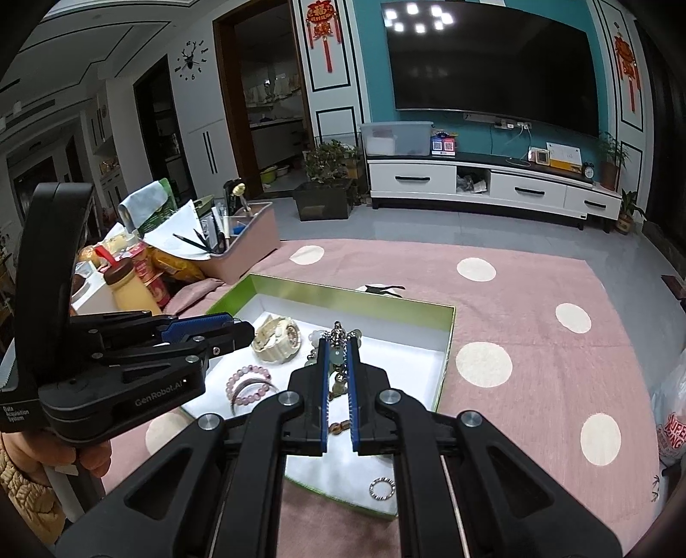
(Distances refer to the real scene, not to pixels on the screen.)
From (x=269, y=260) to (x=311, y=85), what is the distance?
191.3cm

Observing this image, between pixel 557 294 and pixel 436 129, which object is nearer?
pixel 557 294

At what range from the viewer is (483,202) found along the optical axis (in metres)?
1.540

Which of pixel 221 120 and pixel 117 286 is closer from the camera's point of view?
pixel 117 286

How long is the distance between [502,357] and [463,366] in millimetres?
54

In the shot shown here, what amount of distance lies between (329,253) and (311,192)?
1375mm

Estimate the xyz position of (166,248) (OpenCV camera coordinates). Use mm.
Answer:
(-307, -54, 395)

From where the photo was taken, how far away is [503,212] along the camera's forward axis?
60.82 inches

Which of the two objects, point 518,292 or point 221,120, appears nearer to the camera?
point 518,292

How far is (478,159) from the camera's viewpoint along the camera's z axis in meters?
1.475

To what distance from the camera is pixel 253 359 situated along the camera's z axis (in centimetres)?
32.1

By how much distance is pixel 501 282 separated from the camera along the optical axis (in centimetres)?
37.9

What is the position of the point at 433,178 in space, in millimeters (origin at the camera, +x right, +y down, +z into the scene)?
(621, -662, 1580)

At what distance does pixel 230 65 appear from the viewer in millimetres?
1836

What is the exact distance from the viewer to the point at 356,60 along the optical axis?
4.859ft

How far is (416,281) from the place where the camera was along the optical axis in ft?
1.359

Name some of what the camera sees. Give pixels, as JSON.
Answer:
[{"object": "small silver ring", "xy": [382, 489]}, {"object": "pink bead bracelet", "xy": [251, 384]}]

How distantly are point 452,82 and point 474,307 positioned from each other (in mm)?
1825
